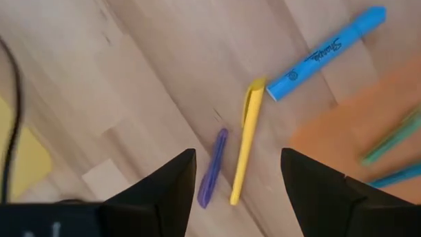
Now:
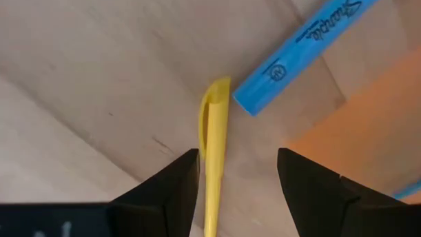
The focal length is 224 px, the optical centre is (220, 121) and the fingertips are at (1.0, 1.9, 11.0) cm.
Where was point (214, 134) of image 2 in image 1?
[252, 112]
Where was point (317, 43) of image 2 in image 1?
[316, 63]
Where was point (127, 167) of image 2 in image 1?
[193, 127]
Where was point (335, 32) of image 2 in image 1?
[327, 58]
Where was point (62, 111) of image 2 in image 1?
[169, 85]
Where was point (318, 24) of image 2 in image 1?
[317, 52]
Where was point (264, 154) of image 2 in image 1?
[280, 132]
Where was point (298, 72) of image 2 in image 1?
[306, 78]
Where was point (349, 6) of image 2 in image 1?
[335, 45]
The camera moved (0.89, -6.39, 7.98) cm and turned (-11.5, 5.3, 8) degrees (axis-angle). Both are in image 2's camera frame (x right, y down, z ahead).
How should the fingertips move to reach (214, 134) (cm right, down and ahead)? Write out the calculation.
Same point in image 1: (252, 112)
Lens distortion: small
Without the rotation = (252, 112) rotated by (11.5, -5.3, -8) degrees = (227, 63)
Disparity in y = 63 - 134 = -71 px
Pixels from centre = 63 - 121 = -58 px
Depth = (focal length × move down - pixels from centre × move ahead) / disparity = (224 × (-6.39) - (-58) × 7.98) / (-71) = (-1431.36 - (-462.84)) / (-71) = -968.52 / (-71) = 13.6 cm
Right of the camera = (x - centre x) × depth / focal length = (214 - 220) × 13.6 / 224 = -0.4 cm
Down from the camera = (y - centre y) × depth / focal length = (134 - 121) × 13.6 / 224 = 0.8 cm
Offset = (right, down, depth) - fingertips = (-0.4, 0.8, 13.6) - (1.0, 1.9, 11.0) = (-1.4, -1.1, 2.6) cm
Between the fingers? no
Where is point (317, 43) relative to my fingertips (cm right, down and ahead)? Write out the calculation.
Same point in image 1: (316, 63)
Lens distortion: small
Without the rotation = (316, 63) rotated by (11.5, -5.3, -8) degrees = (287, 2)
Disparity in y = 2 - 43 = -41 px
Pixels from centre = 2 - 121 = -119 px
Depth = (focal length × move down - pixels from centre × move ahead) / disparity = (224 × (-6.39) - (-119) × 7.98) / (-41) = (-1431.36 - (-949.62)) / (-41) = -481.74 / (-41) = 11.7 cm
Right of the camera = (x - centre x) × depth / focal length = (317 - 220) × 11.7 / 224 = 5.1 cm
Down from the camera = (y - centre y) × depth / focal length = (43 - 121) × 11.7 / 224 = -4.1 cm
Offset = (right, down, depth) - fingertips = (5.1, -4.1, 11.7) - (1.0, 1.9, 11.0) = (4.1, -6.0, 0.7) cm
Between the fingers? no
